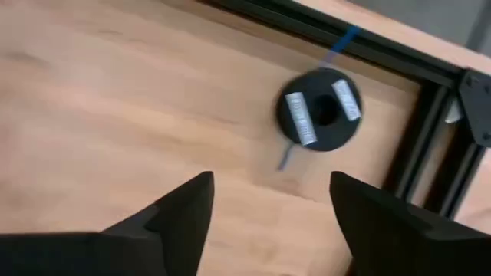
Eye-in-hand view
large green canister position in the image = Not visible
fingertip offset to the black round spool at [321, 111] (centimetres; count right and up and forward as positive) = +4.7, +0.6, +10.0
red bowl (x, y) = Not visible
